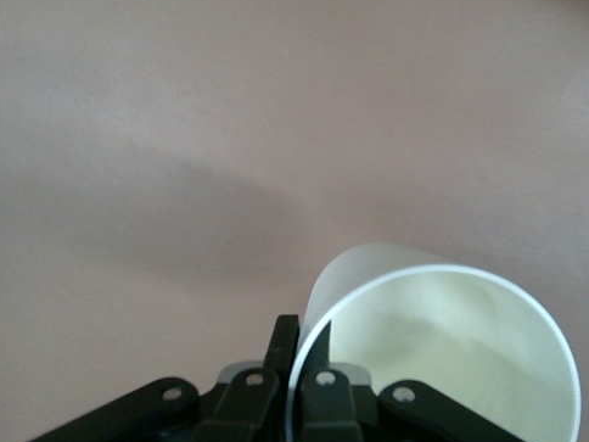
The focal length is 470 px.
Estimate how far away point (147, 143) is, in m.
0.29
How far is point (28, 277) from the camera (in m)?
0.29
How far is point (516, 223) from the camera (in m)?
0.31
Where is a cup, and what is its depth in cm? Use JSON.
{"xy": [413, 315], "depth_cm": 20.0}
